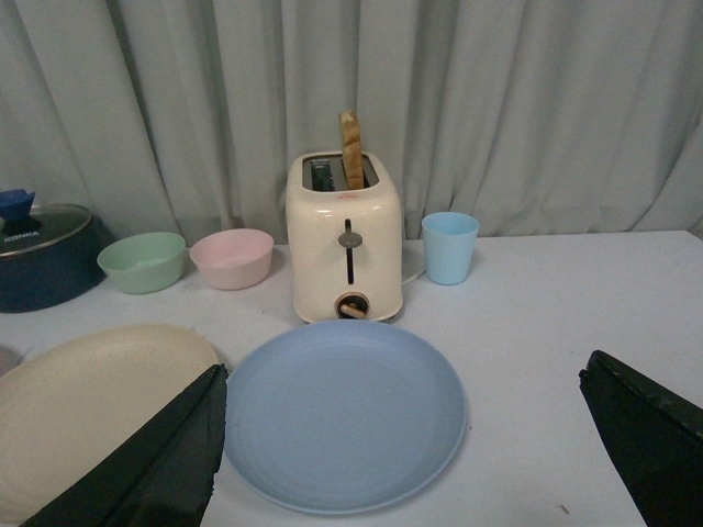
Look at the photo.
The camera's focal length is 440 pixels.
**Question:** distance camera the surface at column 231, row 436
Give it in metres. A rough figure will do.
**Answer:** ~0.39 metres

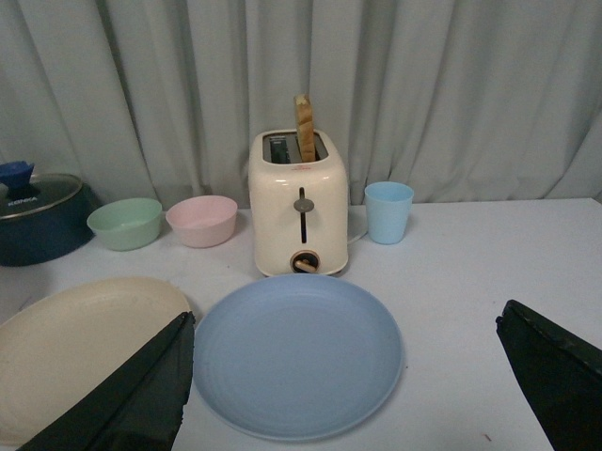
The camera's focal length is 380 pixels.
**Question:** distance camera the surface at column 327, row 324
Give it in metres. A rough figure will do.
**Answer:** ~0.45 metres

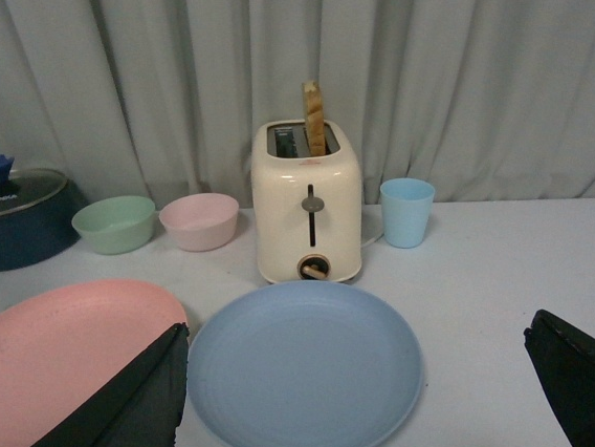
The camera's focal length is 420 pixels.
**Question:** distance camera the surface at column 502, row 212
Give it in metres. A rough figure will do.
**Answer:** ~0.69 metres

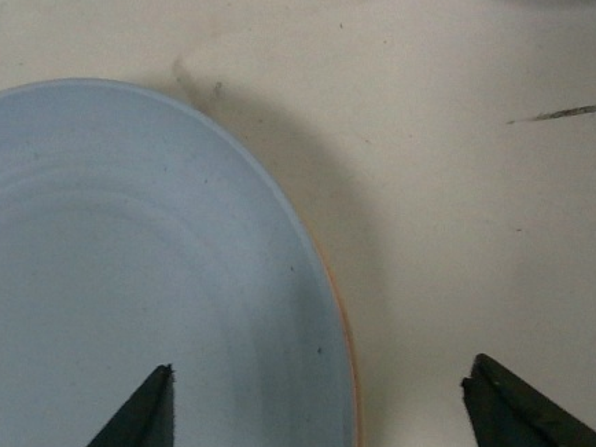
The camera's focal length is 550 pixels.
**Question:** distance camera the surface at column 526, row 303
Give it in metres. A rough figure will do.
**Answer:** ~0.16 metres

